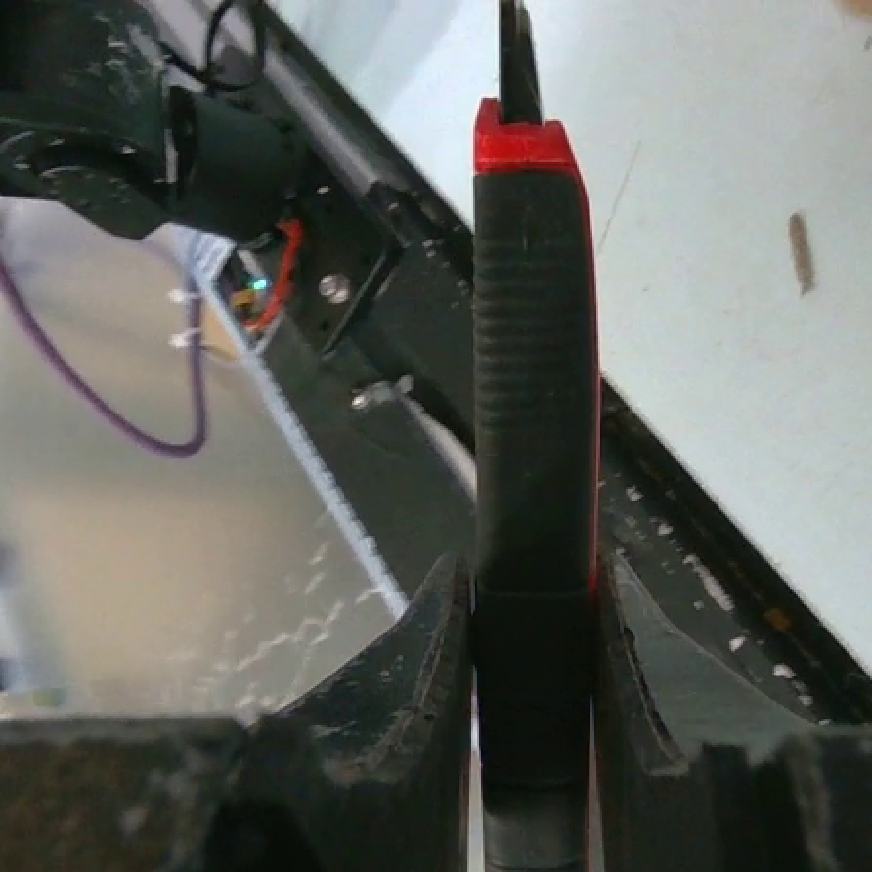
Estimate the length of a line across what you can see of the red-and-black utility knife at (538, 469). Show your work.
Physical size ~ 1.6 cm
Edges: (478, 469), (598, 469)
Apparent size = 598 - 478 = 120 px
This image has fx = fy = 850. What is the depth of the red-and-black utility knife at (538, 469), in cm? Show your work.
Depth = focal length * physical size / apparent size = 850 * 1.6 / 120 = 11.3 cm
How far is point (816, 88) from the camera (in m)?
0.28
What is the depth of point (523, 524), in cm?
11.2
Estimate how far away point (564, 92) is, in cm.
33.7
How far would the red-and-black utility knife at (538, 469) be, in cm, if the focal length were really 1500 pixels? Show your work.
Depth = focal length * physical size / apparent size = 1500 * 1.6 / 120 = 20.0 cm
